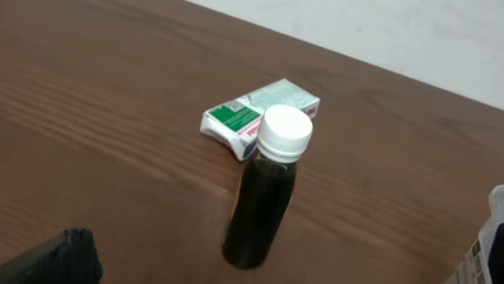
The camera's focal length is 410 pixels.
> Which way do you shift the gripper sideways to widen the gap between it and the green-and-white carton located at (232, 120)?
right
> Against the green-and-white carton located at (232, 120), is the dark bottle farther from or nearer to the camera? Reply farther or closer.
closer
